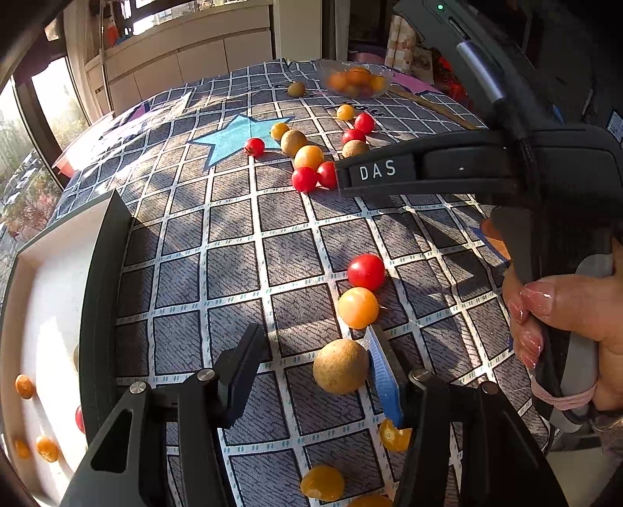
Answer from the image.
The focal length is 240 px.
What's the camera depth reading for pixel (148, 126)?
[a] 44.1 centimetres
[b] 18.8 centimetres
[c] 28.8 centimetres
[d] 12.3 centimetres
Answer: c
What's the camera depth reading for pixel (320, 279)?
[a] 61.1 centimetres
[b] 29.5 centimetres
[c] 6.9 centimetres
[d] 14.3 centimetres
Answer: d
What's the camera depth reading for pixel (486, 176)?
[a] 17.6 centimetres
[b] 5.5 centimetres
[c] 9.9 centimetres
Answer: b
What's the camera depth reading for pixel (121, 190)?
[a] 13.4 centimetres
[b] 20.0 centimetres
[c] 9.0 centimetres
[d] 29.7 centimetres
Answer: b
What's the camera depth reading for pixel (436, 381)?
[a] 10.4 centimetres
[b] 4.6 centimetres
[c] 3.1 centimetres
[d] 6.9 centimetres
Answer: d
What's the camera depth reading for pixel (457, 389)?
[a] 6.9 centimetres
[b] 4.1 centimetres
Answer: a
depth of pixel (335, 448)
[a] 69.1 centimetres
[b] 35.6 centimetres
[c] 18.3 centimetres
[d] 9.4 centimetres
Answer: d
